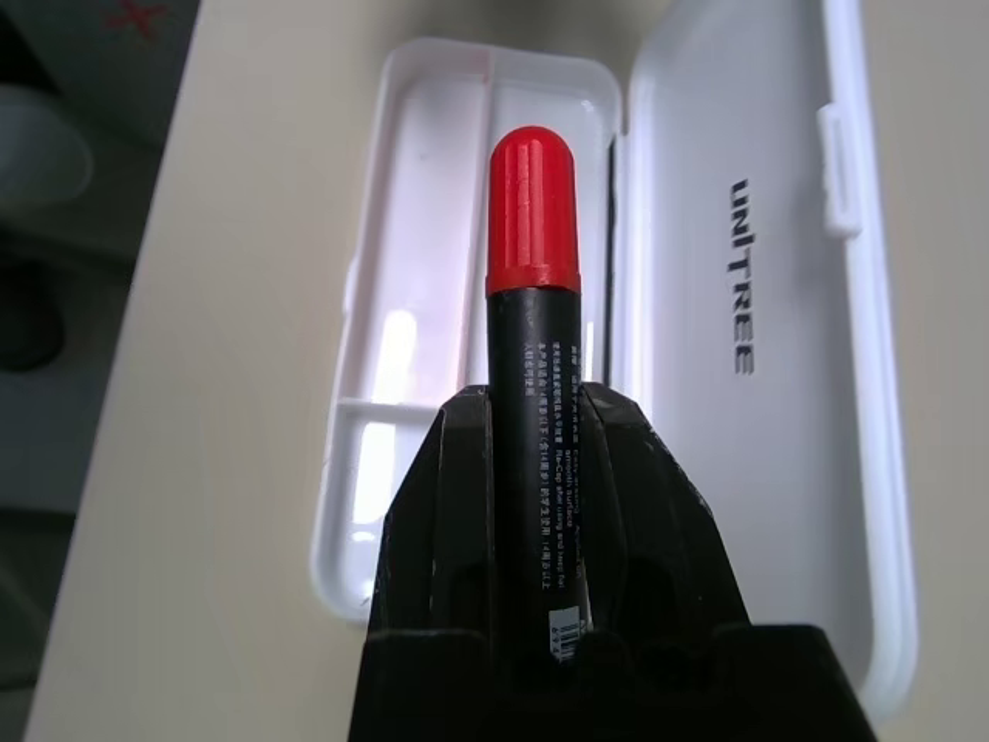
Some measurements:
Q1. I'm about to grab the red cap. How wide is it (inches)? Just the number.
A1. 0.7

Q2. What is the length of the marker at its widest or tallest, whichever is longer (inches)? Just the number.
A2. 4.0

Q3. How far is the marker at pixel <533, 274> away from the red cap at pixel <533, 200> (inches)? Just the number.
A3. 0.6

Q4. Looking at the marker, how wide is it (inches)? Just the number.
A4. 0.7

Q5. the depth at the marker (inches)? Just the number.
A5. 4.8

